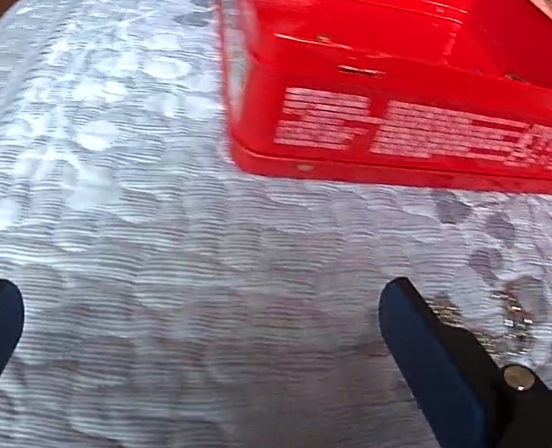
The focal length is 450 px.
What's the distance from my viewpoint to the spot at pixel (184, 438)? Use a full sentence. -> The range from the camera to the spot at pixel (184, 438) is 0.125 m.
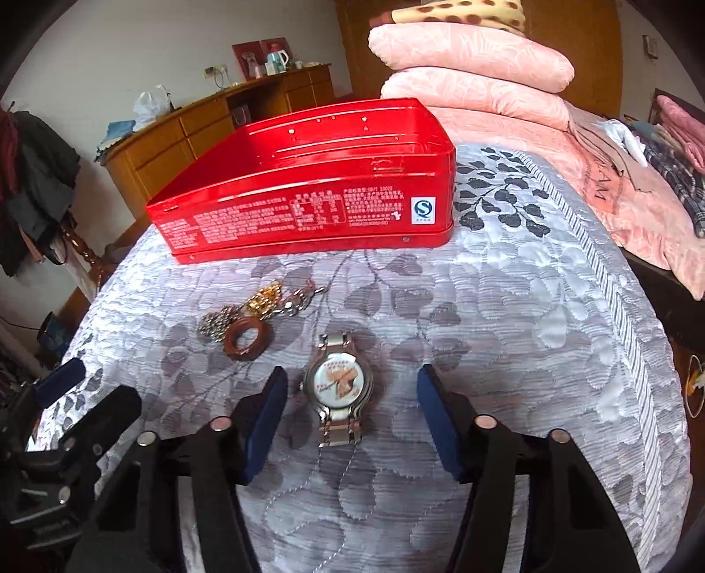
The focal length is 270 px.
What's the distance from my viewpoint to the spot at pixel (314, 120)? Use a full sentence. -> The range from the camera to the spot at pixel (314, 120) is 0.306 m.
